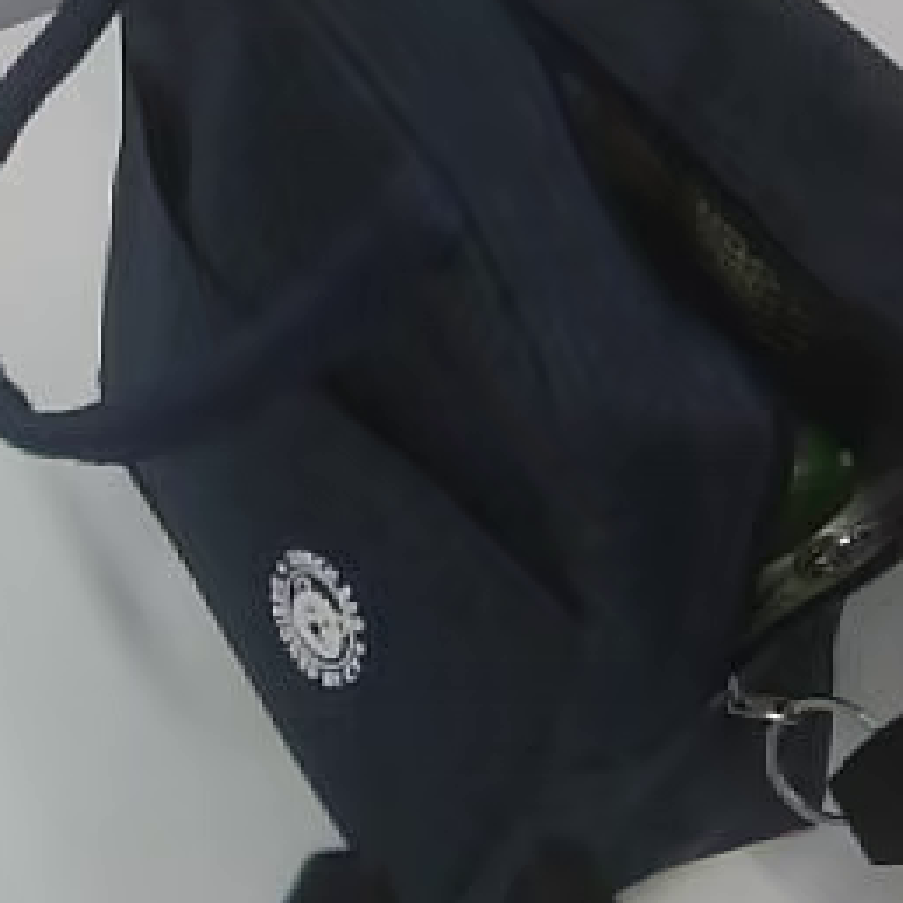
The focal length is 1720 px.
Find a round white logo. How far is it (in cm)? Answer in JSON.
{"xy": [320, 617], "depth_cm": 39.0}
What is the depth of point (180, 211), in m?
0.39
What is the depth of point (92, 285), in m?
0.57
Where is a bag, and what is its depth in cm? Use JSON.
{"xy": [421, 435], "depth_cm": 33.5}
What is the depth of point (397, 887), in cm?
41.8
